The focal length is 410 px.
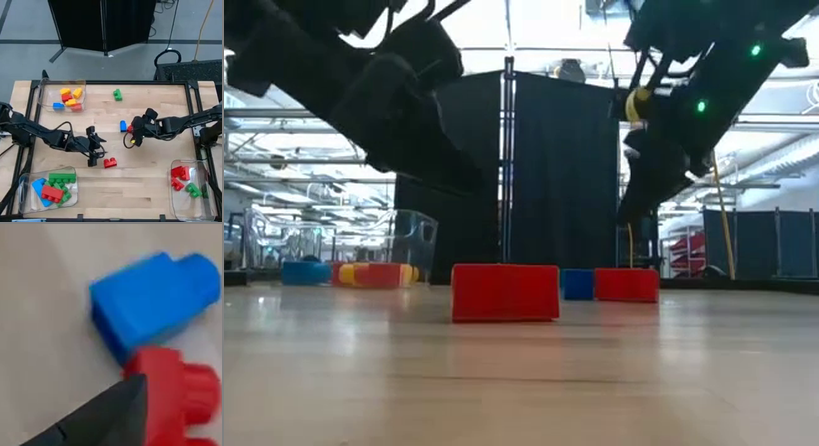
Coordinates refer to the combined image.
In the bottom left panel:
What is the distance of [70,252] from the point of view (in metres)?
0.214

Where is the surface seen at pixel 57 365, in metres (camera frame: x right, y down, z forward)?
(-0.023, 0.014, 0.196)

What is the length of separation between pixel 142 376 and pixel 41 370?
96 mm

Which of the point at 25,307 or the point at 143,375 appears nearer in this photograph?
the point at 143,375

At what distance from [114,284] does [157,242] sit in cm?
5.7

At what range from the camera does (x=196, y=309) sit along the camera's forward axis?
176mm

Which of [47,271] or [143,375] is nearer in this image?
[143,375]

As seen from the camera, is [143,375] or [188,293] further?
[188,293]

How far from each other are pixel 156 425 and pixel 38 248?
110 millimetres

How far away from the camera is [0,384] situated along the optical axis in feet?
0.633

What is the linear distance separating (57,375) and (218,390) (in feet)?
0.240

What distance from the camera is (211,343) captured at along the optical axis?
0.202 metres

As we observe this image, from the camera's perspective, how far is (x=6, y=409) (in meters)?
0.190

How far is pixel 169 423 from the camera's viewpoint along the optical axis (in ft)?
0.516

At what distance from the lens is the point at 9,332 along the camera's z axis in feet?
0.657

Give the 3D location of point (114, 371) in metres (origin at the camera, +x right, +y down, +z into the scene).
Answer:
(0.003, 0.017, 0.196)

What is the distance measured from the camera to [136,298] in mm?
173

